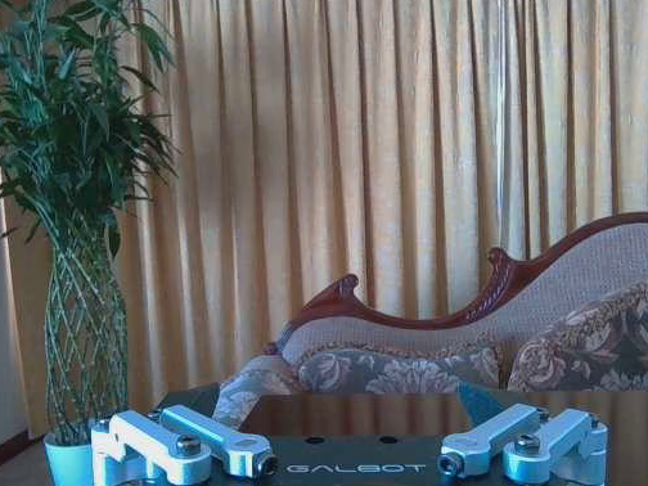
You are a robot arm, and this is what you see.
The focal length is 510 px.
the spot at pixel 579,62 camera range	2.4 metres
the spot at pixel 156,21-the spot at pixel 575,361 closer to camera	the spot at pixel 575,361
depth at the spot at pixel 503,145	2.4 metres
far object the spot at pixel 354,103 vs the spot at pixel 383,365	the spot at pixel 354,103
